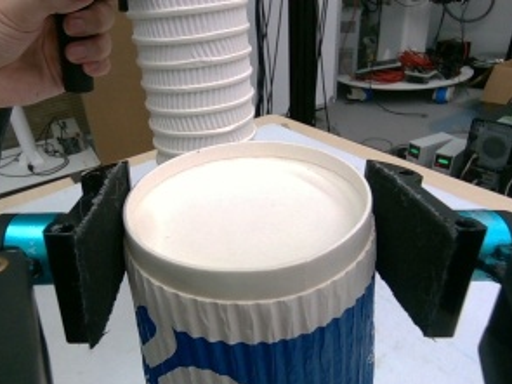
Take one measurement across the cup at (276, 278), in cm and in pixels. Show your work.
Physical size ≈ 5.6 cm
Opposite edges: (129, 278), (372, 278)
Size in pixels = 372 - 129 = 243 px
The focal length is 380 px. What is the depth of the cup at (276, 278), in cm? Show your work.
Distance from the camera = focal length × physical size / size in pixels = 380 × 5.6 / 243 = 8.8 cm
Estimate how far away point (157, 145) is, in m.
0.275
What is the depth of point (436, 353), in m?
0.285
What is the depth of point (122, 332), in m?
0.335
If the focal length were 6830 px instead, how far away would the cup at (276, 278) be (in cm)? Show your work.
Distance from the camera = focal length × physical size / size in pixels = 6830 × 5.6 / 243 = 157.4 cm
